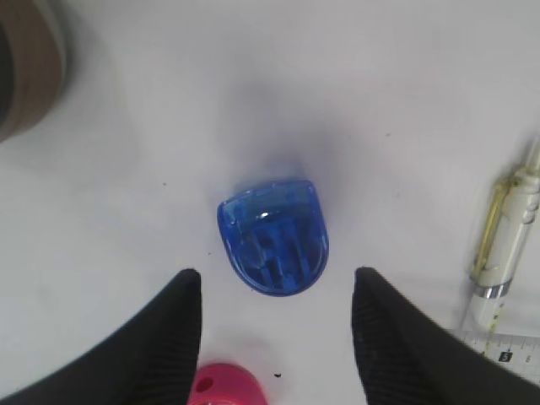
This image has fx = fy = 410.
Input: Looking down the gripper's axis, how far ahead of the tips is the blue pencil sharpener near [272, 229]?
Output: 3 cm.
